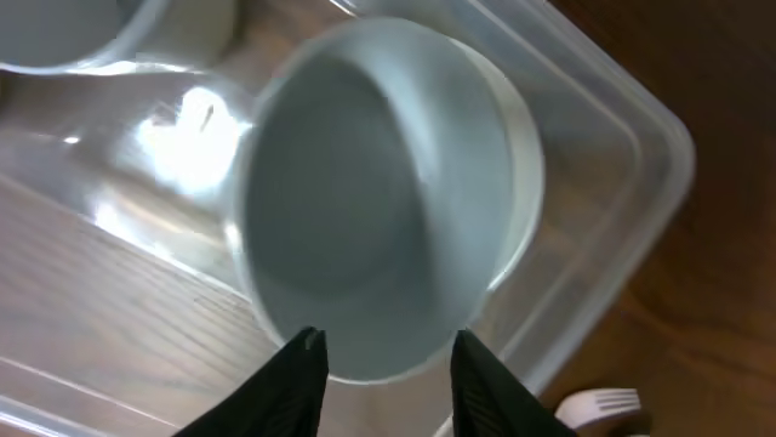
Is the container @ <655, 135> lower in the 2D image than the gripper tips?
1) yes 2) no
2) no
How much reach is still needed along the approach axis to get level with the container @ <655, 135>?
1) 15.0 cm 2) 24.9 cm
1) 15.0 cm
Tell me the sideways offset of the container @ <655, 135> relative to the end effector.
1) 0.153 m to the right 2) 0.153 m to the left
1) 0.153 m to the right
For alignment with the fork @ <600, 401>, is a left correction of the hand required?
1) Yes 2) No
2) No
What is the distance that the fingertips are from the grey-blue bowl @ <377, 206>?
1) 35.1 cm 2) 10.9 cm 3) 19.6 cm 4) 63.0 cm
2) 10.9 cm
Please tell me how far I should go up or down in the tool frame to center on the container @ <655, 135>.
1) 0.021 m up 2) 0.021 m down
1) 0.021 m up
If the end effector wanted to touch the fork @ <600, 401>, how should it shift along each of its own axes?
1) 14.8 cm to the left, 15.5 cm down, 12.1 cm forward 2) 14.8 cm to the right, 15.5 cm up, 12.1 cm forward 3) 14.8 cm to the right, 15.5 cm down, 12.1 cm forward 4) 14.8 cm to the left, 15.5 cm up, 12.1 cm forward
3) 14.8 cm to the right, 15.5 cm down, 12.1 cm forward
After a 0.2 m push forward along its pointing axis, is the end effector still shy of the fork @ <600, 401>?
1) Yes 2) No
2) No
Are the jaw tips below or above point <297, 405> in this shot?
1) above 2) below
1) above
